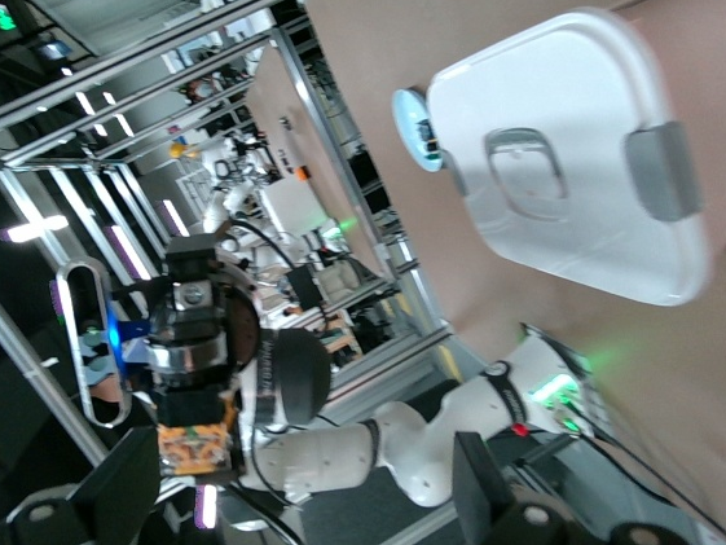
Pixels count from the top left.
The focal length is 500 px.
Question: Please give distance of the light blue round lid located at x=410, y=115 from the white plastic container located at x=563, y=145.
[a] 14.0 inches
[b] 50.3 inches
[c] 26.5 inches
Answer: c

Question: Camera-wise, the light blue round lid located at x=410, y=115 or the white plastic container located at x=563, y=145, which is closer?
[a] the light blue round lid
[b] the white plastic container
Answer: b

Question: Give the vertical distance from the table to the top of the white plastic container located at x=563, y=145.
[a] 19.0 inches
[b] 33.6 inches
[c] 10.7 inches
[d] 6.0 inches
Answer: d

